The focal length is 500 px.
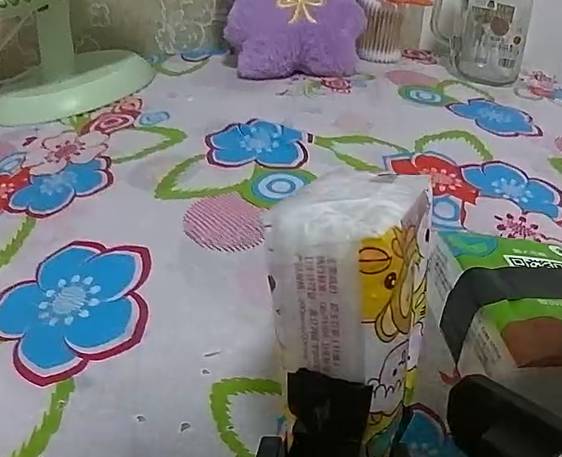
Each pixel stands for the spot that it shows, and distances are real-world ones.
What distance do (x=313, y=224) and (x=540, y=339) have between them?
0.07m

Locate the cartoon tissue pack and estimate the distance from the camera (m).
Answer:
[357,284], 0.083 m

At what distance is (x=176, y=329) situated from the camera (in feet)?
0.67

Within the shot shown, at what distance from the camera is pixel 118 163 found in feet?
1.10

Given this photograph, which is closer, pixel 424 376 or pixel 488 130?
pixel 424 376

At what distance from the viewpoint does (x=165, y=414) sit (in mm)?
170

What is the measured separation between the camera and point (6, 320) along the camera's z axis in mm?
210

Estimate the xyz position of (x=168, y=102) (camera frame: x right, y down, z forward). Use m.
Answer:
(-0.099, -0.113, 0.428)

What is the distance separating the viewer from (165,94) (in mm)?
450

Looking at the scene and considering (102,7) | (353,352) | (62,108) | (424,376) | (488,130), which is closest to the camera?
(353,352)

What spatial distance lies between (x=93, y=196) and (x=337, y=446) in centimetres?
24.8

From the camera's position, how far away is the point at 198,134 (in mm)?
369

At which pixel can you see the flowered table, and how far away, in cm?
(63,211), 28.7 cm

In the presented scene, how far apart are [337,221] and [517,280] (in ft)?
0.24

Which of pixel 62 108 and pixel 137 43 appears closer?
pixel 62 108

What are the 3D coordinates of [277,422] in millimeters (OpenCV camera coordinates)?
(-2, 67, 167)

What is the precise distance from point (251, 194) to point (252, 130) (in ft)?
0.29

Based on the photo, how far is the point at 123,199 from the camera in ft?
0.97

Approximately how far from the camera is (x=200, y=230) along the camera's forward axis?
0.864 feet
